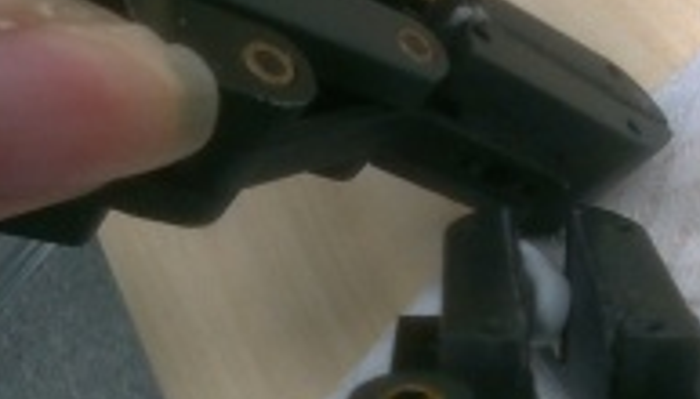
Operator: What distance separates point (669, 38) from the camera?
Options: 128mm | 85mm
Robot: 128mm
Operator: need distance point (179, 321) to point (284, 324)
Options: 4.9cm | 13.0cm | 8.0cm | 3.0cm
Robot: 3.0cm
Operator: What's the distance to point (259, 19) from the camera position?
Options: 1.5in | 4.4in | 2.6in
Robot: 2.6in
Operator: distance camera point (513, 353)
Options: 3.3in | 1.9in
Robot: 3.3in
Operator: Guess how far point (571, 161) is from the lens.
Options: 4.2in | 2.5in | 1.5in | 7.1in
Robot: 4.2in
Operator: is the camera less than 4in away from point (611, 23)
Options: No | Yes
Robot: No
